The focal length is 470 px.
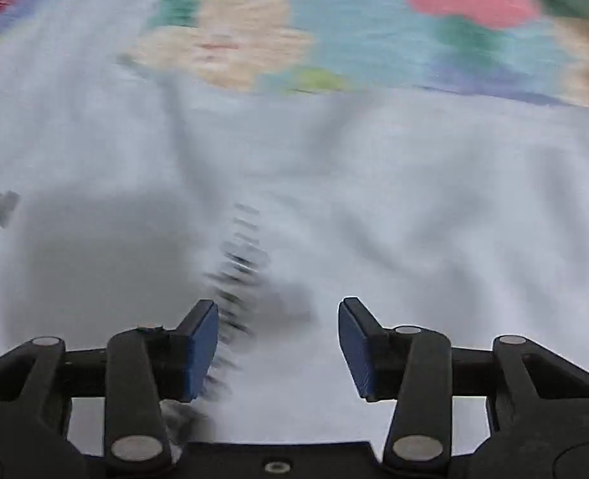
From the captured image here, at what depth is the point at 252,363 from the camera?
238mm

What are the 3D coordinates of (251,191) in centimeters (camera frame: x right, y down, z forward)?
(-2.5, -2.8, 27.8)

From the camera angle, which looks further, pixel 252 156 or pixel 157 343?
pixel 252 156

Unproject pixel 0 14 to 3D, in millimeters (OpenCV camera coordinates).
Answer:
(-343, -259, 442)

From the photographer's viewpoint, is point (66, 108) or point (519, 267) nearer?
point (519, 267)

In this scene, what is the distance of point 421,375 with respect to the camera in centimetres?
8.1

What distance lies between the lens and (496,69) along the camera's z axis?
297 millimetres

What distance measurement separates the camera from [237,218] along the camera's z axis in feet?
0.895

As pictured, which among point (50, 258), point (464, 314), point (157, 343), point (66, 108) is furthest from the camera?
point (66, 108)

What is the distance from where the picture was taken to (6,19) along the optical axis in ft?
1.418

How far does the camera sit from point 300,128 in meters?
0.294

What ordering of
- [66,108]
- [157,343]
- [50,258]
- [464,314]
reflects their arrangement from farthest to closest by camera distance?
1. [66,108]
2. [50,258]
3. [464,314]
4. [157,343]

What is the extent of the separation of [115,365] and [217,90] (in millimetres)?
271

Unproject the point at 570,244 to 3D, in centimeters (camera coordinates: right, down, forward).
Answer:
(15.6, 0.5, 24.0)

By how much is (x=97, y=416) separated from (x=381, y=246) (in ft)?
0.590

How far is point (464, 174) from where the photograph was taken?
265 millimetres

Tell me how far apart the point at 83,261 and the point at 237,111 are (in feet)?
0.456

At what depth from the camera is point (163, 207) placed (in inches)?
11.15

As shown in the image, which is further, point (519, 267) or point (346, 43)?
point (346, 43)

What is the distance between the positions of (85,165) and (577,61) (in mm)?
362

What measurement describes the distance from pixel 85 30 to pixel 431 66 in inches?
12.08

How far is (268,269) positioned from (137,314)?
0.256 feet

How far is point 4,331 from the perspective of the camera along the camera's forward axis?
0.877ft
